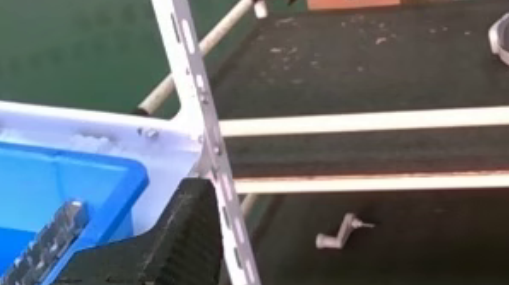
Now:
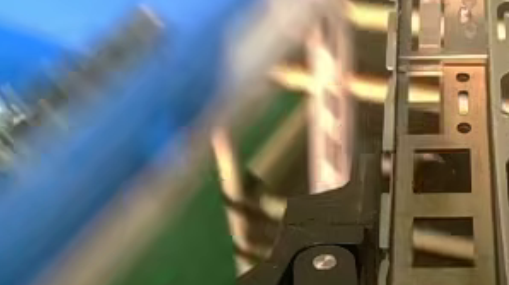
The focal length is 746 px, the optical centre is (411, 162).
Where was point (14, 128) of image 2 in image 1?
out of view
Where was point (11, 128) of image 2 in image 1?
out of view
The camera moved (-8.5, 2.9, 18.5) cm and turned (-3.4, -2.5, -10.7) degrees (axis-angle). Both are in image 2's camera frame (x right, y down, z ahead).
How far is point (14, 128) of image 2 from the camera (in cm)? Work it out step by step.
Same point in image 1: out of view, so can't triangulate
Depth by eye ≈ 26.9 cm
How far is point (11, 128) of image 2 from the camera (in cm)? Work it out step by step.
Same point in image 1: out of view, so can't triangulate
Depth by eye ≈ 26.8 cm
